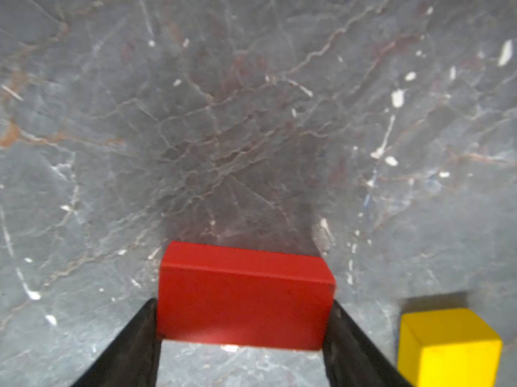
depth from camera for the long yellow block at (450, 347)
[centimetres] No need to be exact. Leave out the unit. -> 9
Camera distance of the short red block at (235, 295)? [centimetres] No need to be exact. Leave out the unit. -> 8
